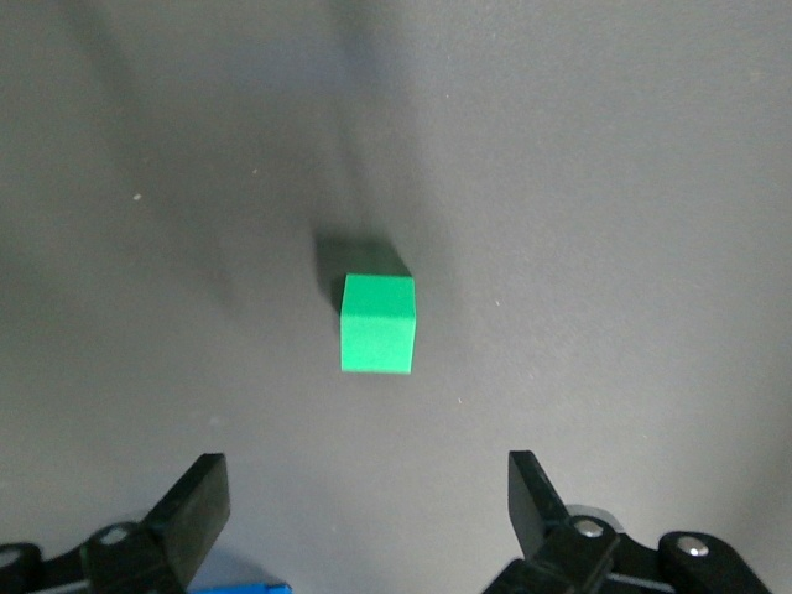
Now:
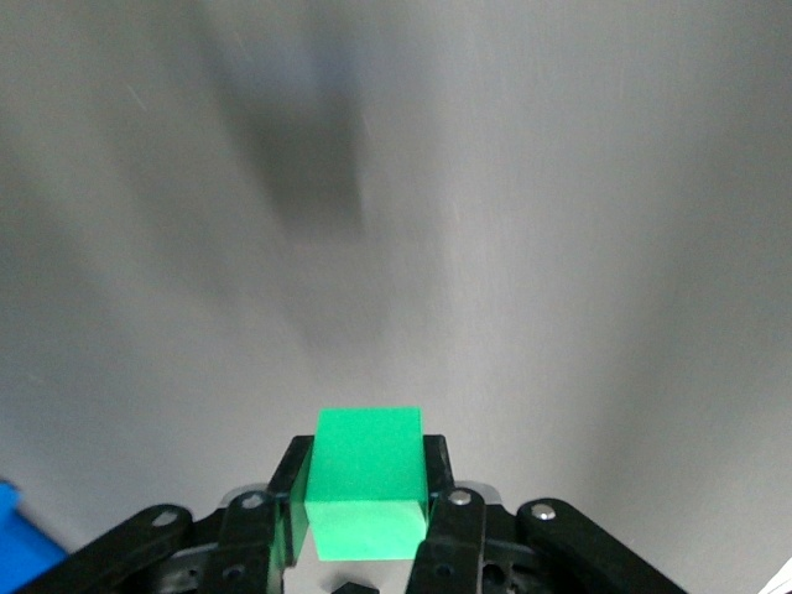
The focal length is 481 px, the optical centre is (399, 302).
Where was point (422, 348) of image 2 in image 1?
[604, 504]
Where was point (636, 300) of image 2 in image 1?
[763, 472]
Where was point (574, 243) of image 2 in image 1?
[722, 447]
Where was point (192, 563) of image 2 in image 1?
on the gripper
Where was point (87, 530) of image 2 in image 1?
out of view
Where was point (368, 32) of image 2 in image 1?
[608, 367]
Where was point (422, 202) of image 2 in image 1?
[623, 435]
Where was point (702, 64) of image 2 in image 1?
out of view
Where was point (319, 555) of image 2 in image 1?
out of view
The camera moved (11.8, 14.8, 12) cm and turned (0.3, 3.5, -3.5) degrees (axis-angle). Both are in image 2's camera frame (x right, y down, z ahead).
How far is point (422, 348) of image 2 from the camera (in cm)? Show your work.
In image 1: (604, 504)
Lens distortion: small
Without the rotation = (604, 504) rotated by (-0.3, -3.5, 3.5) degrees = (558, 513)
Shift in y = 513 - 348 = 165 px
Pixels from centre = 513 - 302 = 211 px
Depth = (focal length * move down - pixels from centre * move ahead) / shift = (481 * 14.8 - 211 * 12) / 165 = (7118.8 - 2532) / 165 = 4586.8 / 165 = 27.8 cm
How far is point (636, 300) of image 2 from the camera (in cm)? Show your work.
In image 1: (763, 472)
Lens distortion: small
Without the rotation = (763, 472) rotated by (-0.3, -3.5, 3.5) degrees = (709, 488)
Shift in y = 488 - 300 = 188 px
Pixels from centre = 488 - 302 = 186 px
Depth = (focal length * move down - pixels from centre * move ahead) / shift = (481 * 14.8 - 186 * 12) / 188 = (7118.8 - 2232) / 188 = 4886.8 / 188 = 26.0 cm
